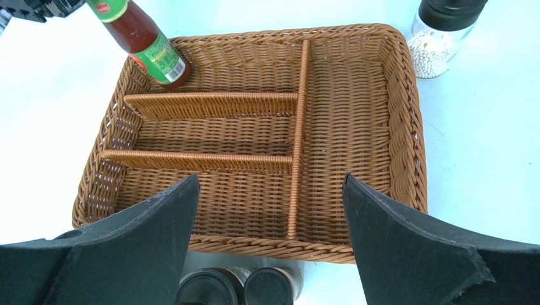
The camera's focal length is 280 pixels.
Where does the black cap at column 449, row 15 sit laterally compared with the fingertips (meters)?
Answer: Right 0.193 m.
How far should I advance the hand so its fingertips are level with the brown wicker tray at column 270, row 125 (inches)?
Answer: About 7.6 in.
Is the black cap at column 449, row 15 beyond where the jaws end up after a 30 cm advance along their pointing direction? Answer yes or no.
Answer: No.
